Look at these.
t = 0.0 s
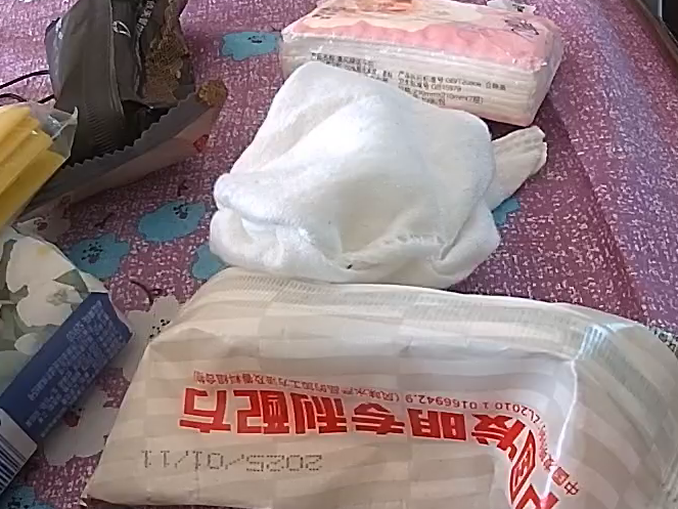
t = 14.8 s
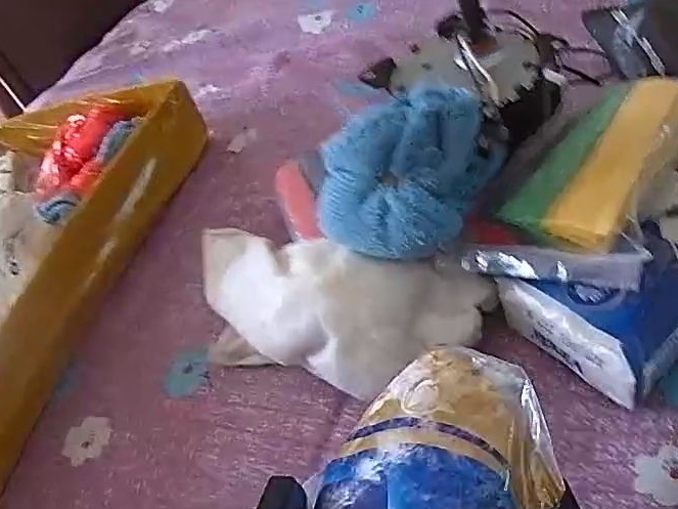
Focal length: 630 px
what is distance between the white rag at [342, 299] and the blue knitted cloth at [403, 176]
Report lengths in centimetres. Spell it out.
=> Four centimetres
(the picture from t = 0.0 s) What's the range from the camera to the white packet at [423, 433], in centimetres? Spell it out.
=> Eleven centimetres
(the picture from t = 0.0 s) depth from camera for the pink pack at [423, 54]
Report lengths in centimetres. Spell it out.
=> Seventeen centimetres
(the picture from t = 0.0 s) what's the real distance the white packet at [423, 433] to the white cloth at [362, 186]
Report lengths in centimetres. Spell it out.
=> Five centimetres
